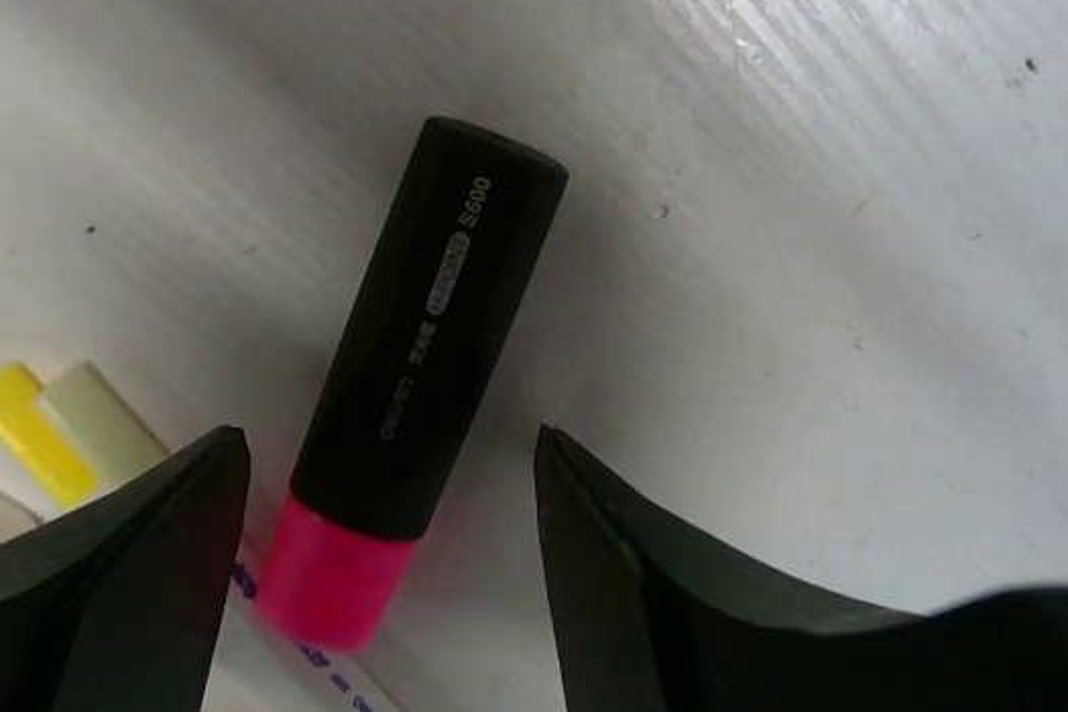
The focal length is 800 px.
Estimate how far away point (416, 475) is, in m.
0.143
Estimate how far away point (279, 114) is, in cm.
13.2
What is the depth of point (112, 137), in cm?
13.8
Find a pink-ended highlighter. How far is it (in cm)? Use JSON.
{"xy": [470, 216], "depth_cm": 12.2}
